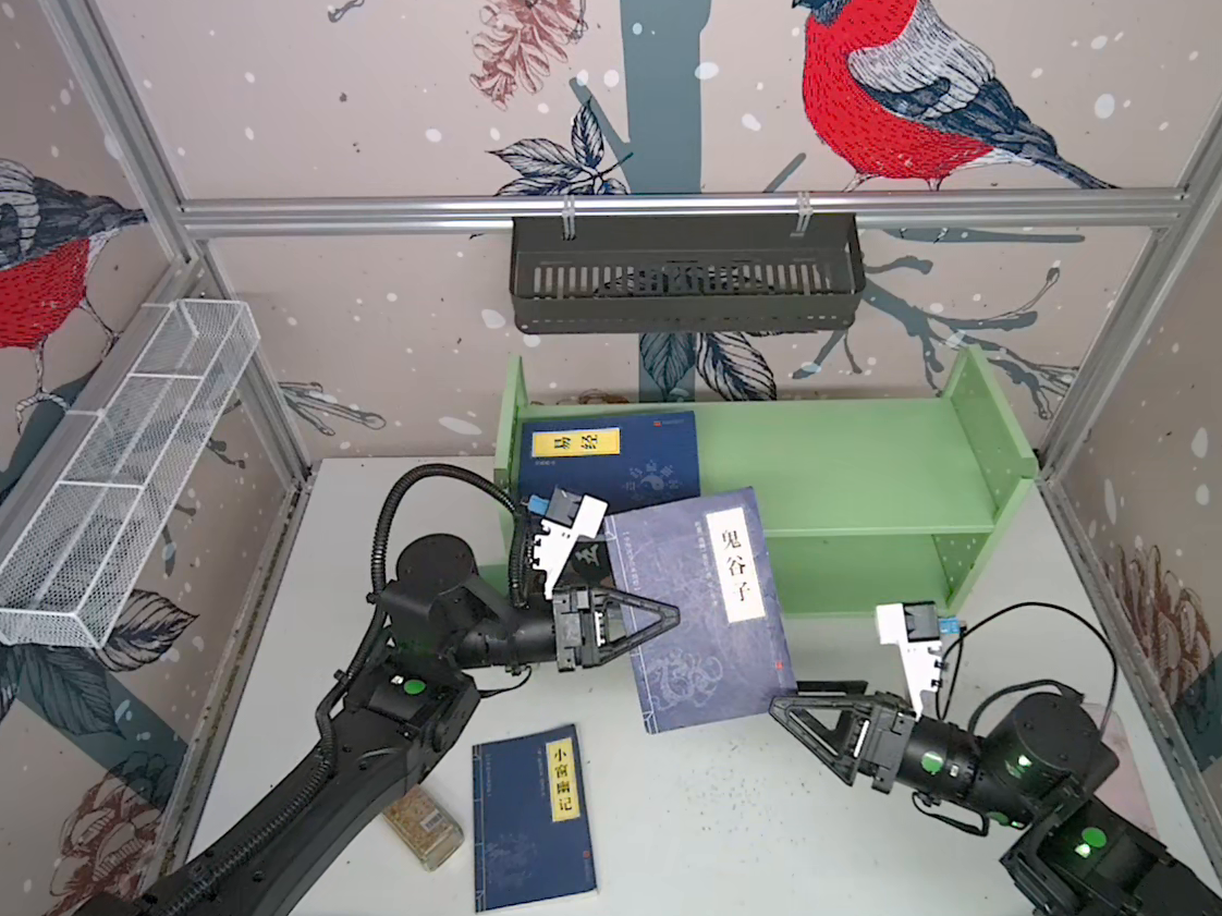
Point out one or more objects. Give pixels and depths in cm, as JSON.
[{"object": "black hanging basket", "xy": [799, 270], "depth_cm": 94.9}, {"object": "white wire mesh basket", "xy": [98, 526], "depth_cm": 74.9}]
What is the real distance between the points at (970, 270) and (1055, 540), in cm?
40.6
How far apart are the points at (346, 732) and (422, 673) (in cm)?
7.3
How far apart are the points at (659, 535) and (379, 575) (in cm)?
22.3
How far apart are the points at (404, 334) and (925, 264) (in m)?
0.70
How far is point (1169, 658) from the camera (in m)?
1.00
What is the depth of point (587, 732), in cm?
93.2
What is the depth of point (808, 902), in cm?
82.8
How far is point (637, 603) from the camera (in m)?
0.65
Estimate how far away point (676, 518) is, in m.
0.65
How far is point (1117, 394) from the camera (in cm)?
112.8
